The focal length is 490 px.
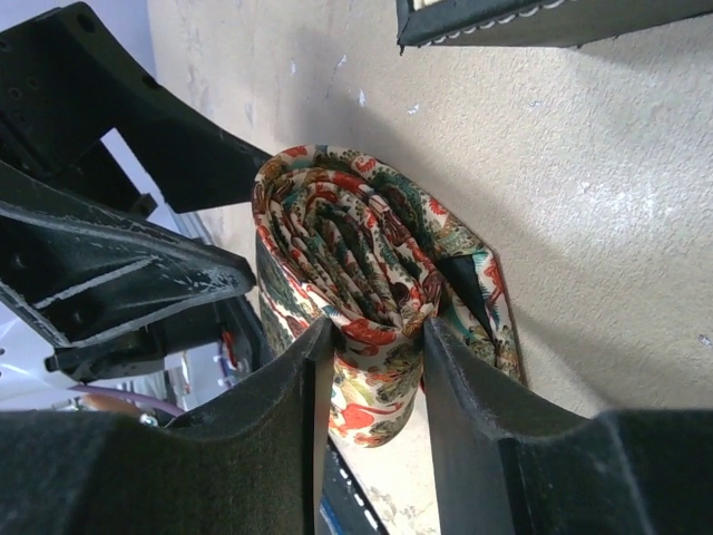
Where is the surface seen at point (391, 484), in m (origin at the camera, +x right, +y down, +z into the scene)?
(0.020, 0.120, 0.264)

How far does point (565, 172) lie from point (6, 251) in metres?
0.187

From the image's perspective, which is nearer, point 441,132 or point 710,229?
point 710,229

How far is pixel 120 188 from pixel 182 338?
25.1 cm

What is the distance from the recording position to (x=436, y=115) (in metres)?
0.164

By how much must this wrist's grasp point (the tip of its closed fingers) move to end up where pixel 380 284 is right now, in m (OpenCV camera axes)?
(0.001, -0.012, 0.010)

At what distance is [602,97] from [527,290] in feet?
0.191

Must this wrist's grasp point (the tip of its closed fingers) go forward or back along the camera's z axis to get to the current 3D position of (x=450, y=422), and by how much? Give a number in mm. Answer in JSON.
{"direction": "back", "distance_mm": 63}

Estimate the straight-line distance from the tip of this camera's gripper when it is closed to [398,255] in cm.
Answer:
2.8

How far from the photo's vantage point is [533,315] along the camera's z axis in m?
0.144

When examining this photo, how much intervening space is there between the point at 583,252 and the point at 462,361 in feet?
0.163

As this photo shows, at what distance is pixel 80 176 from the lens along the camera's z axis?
0.221 m

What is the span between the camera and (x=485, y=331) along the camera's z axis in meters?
0.152

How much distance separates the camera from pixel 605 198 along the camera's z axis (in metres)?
0.115

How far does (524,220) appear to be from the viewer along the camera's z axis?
14.0 centimetres

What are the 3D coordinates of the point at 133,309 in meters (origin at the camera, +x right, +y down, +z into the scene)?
(-0.088, 0.017, 0.195)

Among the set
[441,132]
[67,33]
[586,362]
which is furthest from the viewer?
[67,33]

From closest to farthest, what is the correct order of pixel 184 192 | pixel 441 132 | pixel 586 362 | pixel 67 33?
pixel 586 362 → pixel 441 132 → pixel 67 33 → pixel 184 192

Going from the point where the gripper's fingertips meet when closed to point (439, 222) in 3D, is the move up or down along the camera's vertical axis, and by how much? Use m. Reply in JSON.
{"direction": "up", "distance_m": 0.033}

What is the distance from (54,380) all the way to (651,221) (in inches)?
18.21

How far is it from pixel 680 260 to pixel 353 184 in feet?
0.373

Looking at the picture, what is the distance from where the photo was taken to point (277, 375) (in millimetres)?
95

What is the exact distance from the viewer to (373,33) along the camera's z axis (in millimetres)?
185

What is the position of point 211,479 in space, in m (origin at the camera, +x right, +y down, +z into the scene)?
(-0.015, 0.022, 0.050)

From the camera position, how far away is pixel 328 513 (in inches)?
14.03

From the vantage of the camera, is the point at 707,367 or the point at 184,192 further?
the point at 184,192

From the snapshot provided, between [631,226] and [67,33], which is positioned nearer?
[631,226]
